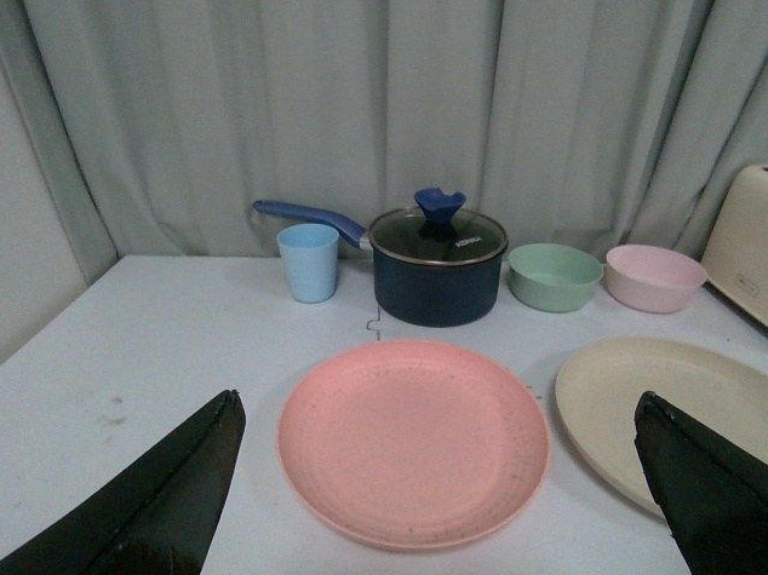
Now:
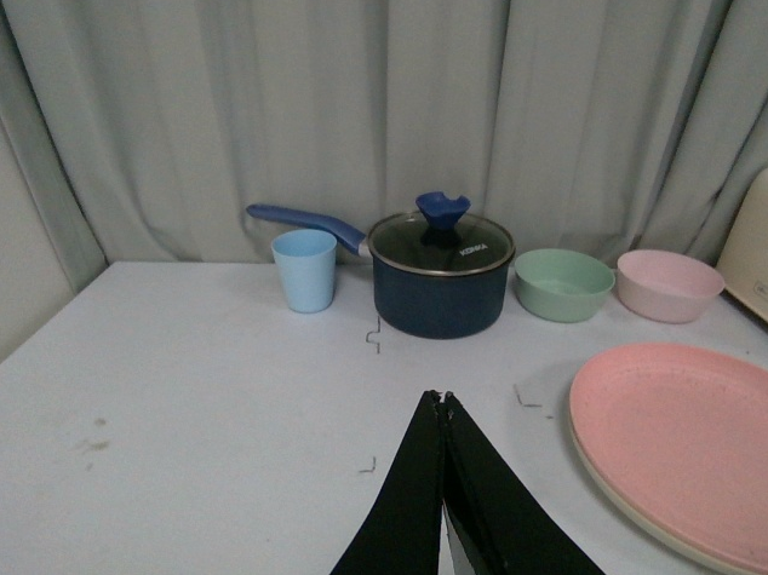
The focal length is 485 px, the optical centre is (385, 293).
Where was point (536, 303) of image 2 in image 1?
[528, 294]
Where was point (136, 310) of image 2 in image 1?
[147, 300]
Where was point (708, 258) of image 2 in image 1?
[693, 252]
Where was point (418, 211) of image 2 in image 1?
[417, 206]
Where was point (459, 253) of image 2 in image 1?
[455, 245]
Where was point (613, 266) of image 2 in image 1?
[603, 260]
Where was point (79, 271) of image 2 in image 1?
[92, 264]
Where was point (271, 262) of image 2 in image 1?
[277, 255]
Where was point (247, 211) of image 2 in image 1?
[254, 206]
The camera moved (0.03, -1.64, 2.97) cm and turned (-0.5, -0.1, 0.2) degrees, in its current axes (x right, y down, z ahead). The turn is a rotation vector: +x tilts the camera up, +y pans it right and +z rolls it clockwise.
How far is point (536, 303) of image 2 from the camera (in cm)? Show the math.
Same point in image 1: (528, 294)
Lens distortion: small
Corrected for the turn = (528, 294) rotated by (0.5, 0.1, -0.2) degrees = (529, 289)
Disparity in y = 289 − 303 = -14 px
Pixels from centre = 289 − 293 = -4 px
Depth = (focal length × move down − pixels from centre × move ahead) / disparity = (485 × (-1.64) − (-4) × 2.97) / (-14) = (-795.4 − (-11.88)) / (-14) = -783.52 / (-14) = 56.0 cm
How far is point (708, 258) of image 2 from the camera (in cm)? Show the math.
Same point in image 1: (693, 252)
Lens distortion: small
Corrected for the turn = (693, 252) rotated by (0.5, 0.1, -0.2) degrees = (694, 247)
Disparity in x = 694 − 708 = -14 px
Pixels from centre = 694 − 385 = 309 px
Depth = (focal length × move right − pixels from centre × move ahead) / disparity = (485 × 0.03 − 309 × 2.97) / (-14) = (14.55 − 917.73) / (-14) = -903.18 / (-14) = 64.5 cm
